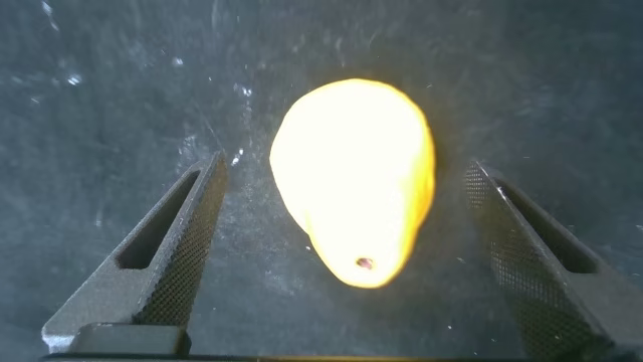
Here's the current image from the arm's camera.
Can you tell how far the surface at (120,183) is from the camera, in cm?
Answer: 19.8
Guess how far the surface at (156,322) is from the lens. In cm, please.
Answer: 7.5
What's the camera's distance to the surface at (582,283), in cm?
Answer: 7.5
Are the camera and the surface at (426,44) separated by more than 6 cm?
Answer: Yes
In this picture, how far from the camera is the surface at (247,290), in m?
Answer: 0.209
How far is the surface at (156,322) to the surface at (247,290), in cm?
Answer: 13.9
